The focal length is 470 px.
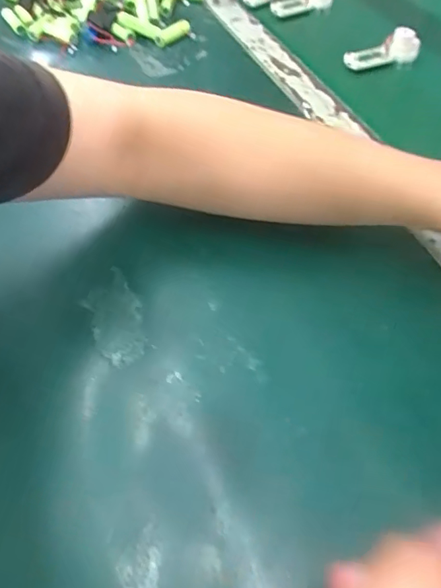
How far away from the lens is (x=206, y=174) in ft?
1.112

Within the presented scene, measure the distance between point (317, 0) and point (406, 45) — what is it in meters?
0.184

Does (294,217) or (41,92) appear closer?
(41,92)

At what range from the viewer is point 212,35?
0.570 m

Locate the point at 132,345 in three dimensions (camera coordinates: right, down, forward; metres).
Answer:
(-0.058, 0.034, 0.312)

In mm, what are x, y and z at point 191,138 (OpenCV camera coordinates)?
(-21, -109, 330)

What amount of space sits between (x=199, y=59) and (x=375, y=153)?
1.019 feet

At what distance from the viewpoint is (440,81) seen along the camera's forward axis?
58.6 cm

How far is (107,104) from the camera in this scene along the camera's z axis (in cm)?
31.4

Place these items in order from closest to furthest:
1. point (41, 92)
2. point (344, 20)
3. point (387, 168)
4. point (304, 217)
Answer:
point (41, 92), point (387, 168), point (304, 217), point (344, 20)

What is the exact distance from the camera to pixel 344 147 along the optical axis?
32.1cm

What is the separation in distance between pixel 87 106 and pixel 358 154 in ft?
0.605

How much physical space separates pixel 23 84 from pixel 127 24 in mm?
373

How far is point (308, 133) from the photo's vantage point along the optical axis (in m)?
0.326

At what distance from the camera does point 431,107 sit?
603mm

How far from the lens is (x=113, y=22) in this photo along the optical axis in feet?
1.857

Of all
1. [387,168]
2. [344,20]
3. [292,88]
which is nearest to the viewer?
[387,168]

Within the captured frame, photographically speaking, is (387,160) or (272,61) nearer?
(387,160)

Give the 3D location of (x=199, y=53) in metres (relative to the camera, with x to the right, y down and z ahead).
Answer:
(-0.024, -0.279, 0.544)

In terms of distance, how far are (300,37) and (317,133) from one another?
0.419 metres

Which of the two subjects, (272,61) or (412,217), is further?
(272,61)

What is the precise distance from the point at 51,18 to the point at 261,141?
39.3cm

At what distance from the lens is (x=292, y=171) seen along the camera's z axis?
33.1 centimetres
